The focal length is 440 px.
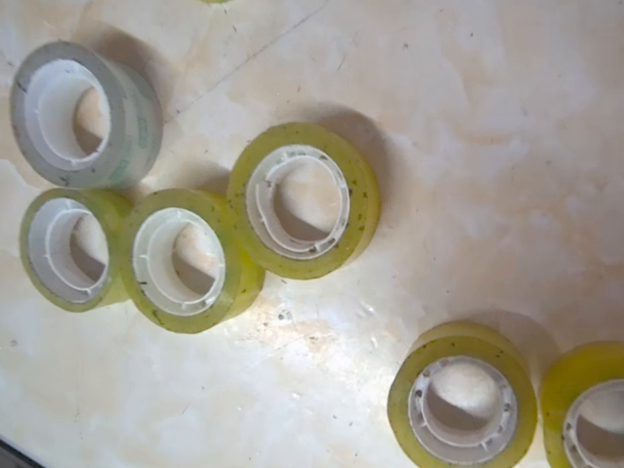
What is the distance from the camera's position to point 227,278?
0.16m

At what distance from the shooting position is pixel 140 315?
0.20m

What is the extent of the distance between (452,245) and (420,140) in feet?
0.12

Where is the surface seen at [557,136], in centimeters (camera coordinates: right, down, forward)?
(8.2, -3.0, 13.8)

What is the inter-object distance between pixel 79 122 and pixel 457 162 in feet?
0.49

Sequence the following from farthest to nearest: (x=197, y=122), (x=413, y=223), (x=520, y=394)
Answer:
1. (x=197, y=122)
2. (x=413, y=223)
3. (x=520, y=394)

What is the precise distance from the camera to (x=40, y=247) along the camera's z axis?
19.0 cm

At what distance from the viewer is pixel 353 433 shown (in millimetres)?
165

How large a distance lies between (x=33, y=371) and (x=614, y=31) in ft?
0.86

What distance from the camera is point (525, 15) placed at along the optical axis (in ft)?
0.46

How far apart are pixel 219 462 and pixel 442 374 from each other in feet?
0.33

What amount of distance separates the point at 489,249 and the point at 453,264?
0.045ft

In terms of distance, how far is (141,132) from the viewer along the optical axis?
180 mm

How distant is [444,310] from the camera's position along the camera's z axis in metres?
0.15

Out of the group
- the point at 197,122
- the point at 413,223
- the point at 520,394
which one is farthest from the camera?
the point at 197,122

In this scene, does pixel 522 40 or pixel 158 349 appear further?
pixel 158 349

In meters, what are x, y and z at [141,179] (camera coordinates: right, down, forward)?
(-0.064, -0.018, 0.190)

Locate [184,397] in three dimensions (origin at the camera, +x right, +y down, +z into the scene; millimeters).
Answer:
(-52, 65, 190)

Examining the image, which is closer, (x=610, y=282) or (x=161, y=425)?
(x=610, y=282)

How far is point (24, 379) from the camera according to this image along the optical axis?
0.22m

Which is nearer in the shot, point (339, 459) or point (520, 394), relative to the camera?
point (520, 394)

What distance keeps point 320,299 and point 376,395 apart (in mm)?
40

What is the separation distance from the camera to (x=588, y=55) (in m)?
0.13
